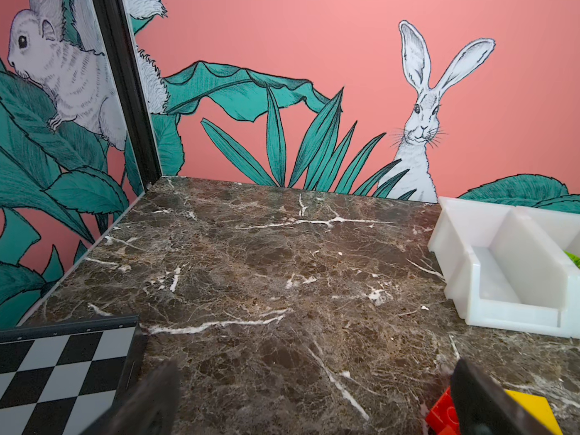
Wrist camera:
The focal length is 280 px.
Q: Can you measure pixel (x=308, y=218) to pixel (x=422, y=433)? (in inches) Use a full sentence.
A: The distance of pixel (x=308, y=218) from pixel (x=422, y=433) is about 12.6 in.
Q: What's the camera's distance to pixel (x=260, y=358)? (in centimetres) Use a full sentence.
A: The distance between the lens and pixel (x=260, y=358) is 30.0 cm.
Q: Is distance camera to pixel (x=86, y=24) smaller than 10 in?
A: No
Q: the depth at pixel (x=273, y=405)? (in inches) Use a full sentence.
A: Relative to the camera, pixel (x=273, y=405) sits at a depth of 10.5 in.
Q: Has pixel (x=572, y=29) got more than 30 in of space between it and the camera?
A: No
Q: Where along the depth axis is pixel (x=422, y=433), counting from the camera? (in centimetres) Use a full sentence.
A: In camera coordinates, pixel (x=422, y=433) has a depth of 24.7 cm.
